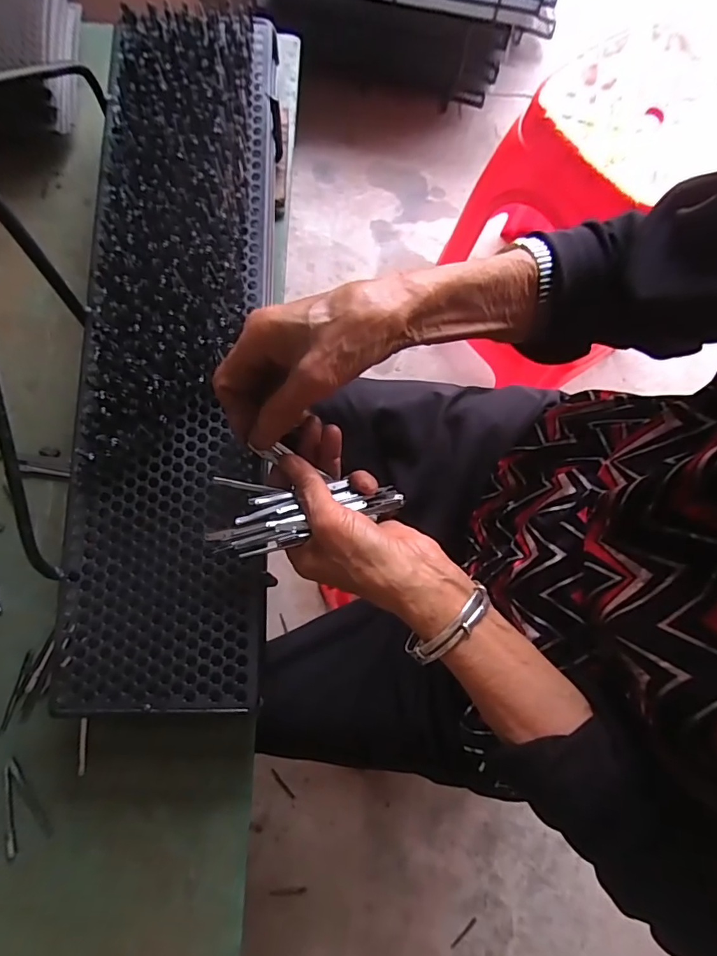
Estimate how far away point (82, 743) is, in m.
0.375
